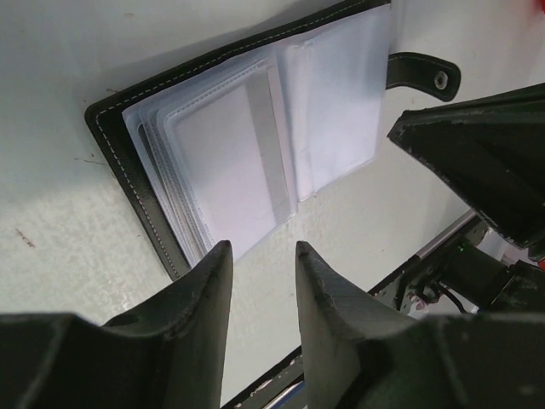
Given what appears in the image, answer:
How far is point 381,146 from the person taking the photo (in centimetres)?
26.6

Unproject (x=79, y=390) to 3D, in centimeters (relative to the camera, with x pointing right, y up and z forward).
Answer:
(-1.9, -1.8, 3.5)

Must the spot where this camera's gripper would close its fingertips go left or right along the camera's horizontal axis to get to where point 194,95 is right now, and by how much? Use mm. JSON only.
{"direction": "left", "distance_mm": 25}

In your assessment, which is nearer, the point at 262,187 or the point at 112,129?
the point at 112,129

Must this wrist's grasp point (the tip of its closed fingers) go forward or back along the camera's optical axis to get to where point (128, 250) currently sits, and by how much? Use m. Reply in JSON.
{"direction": "forward", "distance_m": 0.021}

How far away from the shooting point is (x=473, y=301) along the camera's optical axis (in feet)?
1.476

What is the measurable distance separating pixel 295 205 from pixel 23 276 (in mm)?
135

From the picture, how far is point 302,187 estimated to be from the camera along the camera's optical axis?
20.9 centimetres

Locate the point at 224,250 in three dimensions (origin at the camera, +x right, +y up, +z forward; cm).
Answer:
(-1.7, -1.6, 13.1)

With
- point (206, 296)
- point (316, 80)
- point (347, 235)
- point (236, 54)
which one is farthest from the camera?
point (347, 235)

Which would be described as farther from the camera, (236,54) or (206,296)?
(236,54)

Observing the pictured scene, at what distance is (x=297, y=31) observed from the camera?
0.534 feet

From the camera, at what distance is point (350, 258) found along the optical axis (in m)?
0.325

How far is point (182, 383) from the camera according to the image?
61 mm

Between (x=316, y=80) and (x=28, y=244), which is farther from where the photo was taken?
(x=316, y=80)

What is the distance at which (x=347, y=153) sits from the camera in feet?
0.716

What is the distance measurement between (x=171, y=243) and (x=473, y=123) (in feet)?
0.482

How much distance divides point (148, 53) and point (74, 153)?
0.046 m

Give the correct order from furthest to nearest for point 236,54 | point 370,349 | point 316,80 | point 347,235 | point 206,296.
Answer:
point 347,235, point 316,80, point 236,54, point 206,296, point 370,349

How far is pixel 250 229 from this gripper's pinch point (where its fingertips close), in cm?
4.4

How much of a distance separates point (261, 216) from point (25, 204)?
0.105 meters

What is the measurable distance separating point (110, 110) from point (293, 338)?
0.878 feet

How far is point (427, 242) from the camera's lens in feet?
1.418

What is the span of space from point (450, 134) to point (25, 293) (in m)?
0.197

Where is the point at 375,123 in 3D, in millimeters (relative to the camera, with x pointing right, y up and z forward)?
(61, 49, 219)

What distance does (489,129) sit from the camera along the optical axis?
0.519 ft

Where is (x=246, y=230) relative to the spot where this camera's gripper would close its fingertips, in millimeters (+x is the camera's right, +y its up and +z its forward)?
(-10, 5, 41)
